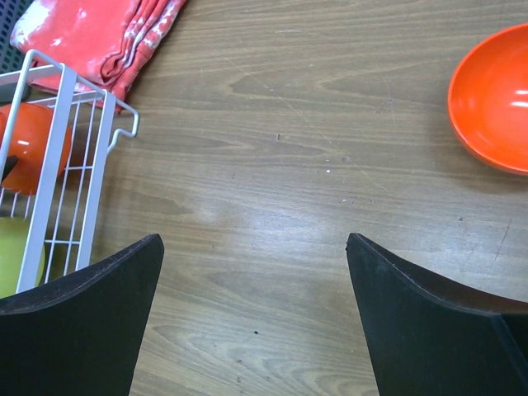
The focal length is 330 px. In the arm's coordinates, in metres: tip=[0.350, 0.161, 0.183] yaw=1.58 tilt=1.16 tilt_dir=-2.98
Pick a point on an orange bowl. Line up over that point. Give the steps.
Orange bowl: pixel (488, 87)
Where the gripper would land: (320, 264)
Gap right in the picture ≈ 0.148 m
Gap up in the picture ≈ 0.132 m
Picture right, in the arm's axes = (cos(yaw), sin(yaw)) = (cos(1.58), sin(1.58)) = (-0.009, 1.000)
Picture up, in the arm's axes = (-sin(yaw), cos(yaw)) = (-1.000, -0.009)
Move = gap right * picture right + gap up * picture up = 0.148 * (-0.009, 1.000) + 0.132 * (-1.000, -0.009) = (-0.133, 0.147) m
Target = tip + move = (0.350, 0.161) + (-0.133, 0.147) = (0.217, 0.308) m
Distance to move = sqrt((-0.133)^2 + 0.147^2) = 0.198 m
Lined up already (within 0.02 m)? 0.198 >= 0.02, so no
